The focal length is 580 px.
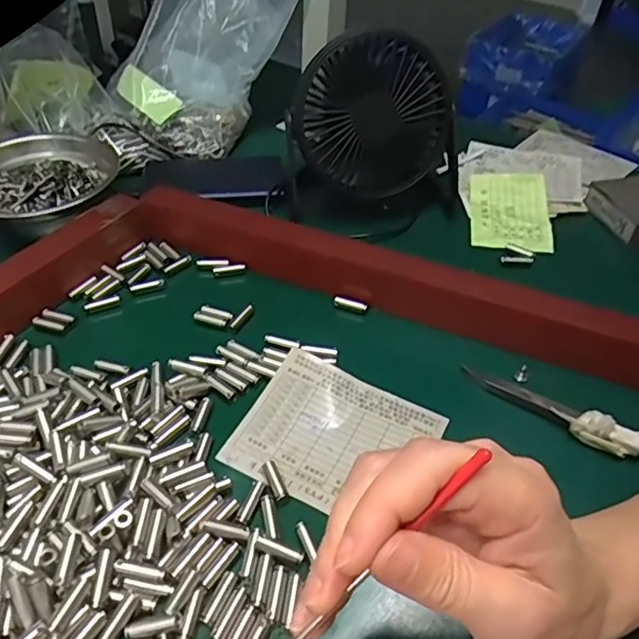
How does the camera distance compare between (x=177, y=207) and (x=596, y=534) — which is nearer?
(x=596, y=534)

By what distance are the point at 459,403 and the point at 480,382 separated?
0.96 inches

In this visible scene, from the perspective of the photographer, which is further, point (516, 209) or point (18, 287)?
point (516, 209)

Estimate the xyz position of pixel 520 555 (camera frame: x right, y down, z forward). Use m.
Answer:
(0.061, 0.072, 0.179)

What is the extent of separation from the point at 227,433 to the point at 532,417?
18.6 centimetres

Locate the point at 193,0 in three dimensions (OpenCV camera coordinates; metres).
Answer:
(-0.120, -0.304, 0.556)

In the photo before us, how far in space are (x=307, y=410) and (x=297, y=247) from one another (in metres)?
0.129

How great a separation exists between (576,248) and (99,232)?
40.6 centimetres

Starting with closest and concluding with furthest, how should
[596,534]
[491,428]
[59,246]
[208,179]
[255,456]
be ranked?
[596,534]
[255,456]
[491,428]
[59,246]
[208,179]

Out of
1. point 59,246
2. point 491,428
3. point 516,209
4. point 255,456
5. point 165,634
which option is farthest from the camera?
point 516,209

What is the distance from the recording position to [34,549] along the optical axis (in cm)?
27.5

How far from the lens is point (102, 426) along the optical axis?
332mm

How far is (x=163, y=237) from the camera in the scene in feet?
1.535

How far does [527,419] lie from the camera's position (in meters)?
0.361

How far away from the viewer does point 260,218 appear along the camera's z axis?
0.439 m

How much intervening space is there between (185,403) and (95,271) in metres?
0.149

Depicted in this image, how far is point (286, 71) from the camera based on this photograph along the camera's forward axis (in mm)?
574

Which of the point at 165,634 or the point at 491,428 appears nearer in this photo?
the point at 165,634

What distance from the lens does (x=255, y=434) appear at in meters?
0.345

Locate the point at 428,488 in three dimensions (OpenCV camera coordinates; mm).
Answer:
(31, 48, 166)

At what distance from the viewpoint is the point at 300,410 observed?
356mm

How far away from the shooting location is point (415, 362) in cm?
41.8

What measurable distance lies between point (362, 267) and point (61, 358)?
0.690ft
